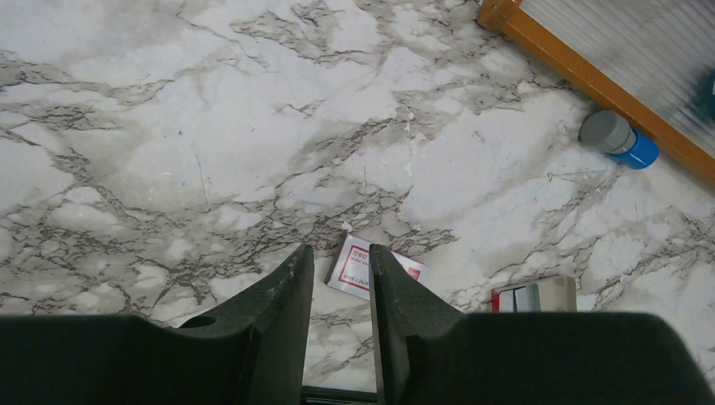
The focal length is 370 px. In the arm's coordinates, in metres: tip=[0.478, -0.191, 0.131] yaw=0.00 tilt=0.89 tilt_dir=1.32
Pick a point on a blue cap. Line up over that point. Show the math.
Blue cap: at (639, 158)
Where the gripper would land: (302, 231)
Gap right in the image ≈ 0.285 m
Gap up in the image ≈ 0.058 m
Image right, in the arm's axes = (cos(yaw), sin(yaw)) = (cos(0.00), sin(0.00)) = (1.000, 0.000)
Image up, in the arm's axes = (-sin(yaw), cos(yaw)) = (0.000, 1.000)
Move = gap right · image right + gap up · image up = 0.285 · (1.000, 0.000) + 0.058 · (0.000, 1.000) = (0.285, 0.058) m
Goal = tip + move = (0.478, -0.191) + (0.285, 0.058) = (0.763, -0.133) m
Distance to move = √(0.285² + 0.058²) = 0.291 m
Lined up before moving (within 0.02 m)? 0.291 ≥ 0.02, so no
